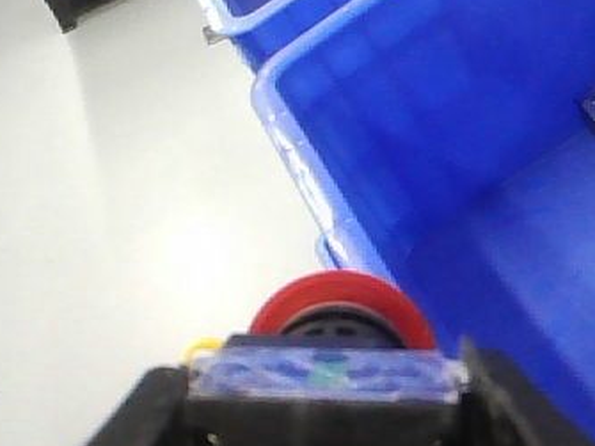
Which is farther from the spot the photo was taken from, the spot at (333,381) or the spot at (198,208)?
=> the spot at (198,208)
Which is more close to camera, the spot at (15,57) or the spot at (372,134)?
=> the spot at (372,134)
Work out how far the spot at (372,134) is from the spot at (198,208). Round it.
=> ~1.2 meters
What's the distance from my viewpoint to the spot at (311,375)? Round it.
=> ~0.1 meters
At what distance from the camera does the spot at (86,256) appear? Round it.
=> ~1.7 meters
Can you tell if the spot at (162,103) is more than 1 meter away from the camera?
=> yes
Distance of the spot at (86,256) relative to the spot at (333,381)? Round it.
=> ~1.6 meters
